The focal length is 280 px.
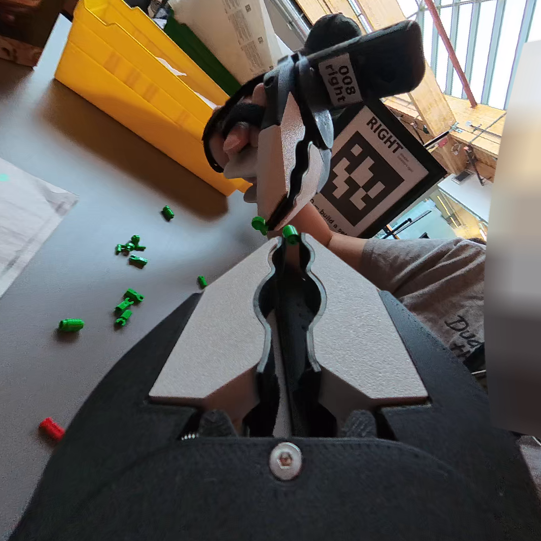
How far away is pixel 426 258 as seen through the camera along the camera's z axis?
0.436 metres

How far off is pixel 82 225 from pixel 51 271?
58 mm

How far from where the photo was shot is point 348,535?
0.138 ft

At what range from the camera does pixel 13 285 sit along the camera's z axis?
190mm

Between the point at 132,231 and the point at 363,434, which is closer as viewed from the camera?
the point at 363,434

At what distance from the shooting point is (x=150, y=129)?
41.4 cm

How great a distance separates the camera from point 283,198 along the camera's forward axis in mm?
173

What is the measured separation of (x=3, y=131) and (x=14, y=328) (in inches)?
7.47

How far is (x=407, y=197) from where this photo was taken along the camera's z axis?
1.969 feet

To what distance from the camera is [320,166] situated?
229 mm

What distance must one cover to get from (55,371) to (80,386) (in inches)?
0.62

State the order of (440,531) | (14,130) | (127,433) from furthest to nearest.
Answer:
(14,130), (127,433), (440,531)

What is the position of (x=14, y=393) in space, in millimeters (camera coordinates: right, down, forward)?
(-127, 61, 159)

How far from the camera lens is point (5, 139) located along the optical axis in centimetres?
25.5

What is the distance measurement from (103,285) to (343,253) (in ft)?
1.299

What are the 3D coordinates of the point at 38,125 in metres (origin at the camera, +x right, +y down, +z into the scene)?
(-0.220, -0.141, 0.293)

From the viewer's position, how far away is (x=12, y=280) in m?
0.191

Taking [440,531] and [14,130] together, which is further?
[14,130]

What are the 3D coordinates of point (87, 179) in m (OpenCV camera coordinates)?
(-0.175, -0.090, 0.294)

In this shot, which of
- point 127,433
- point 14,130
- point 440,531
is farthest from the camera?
point 14,130

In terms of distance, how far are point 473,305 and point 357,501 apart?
16.86 inches

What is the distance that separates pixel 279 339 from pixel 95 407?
298 millimetres
